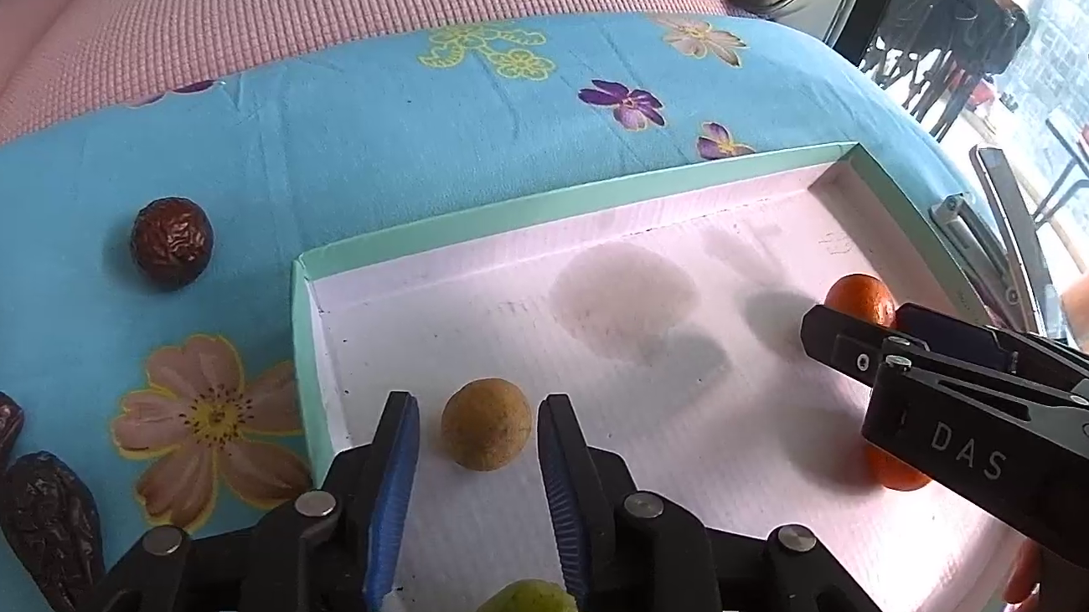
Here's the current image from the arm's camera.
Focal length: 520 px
Tell me the width of the brown fruit at (485, 420) in the real world.
Approximately 26 millimeters.
How far away from the viewer does the brown fruit at (485, 420) sit?
Approximately 133 millimeters.
Find the distance between the brown fruit at (485, 420) and the tiny orange fruit at (857, 295).
Approximately 152 millimeters.
